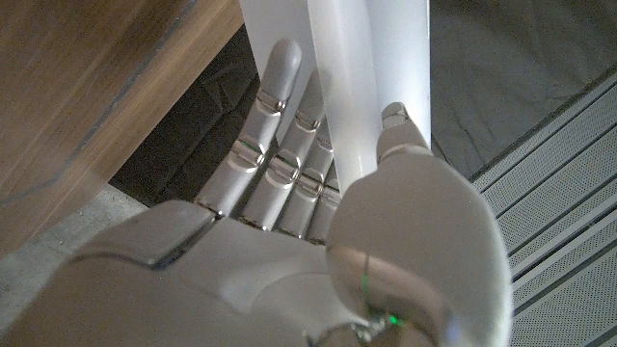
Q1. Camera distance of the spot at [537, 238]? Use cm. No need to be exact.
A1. 113

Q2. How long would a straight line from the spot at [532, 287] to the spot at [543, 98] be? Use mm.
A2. 860

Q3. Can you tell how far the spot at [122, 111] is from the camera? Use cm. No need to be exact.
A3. 35

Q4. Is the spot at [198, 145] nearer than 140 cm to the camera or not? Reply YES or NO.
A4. YES

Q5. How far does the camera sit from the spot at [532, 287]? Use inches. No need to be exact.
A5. 41

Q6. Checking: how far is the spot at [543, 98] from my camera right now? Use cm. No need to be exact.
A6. 72

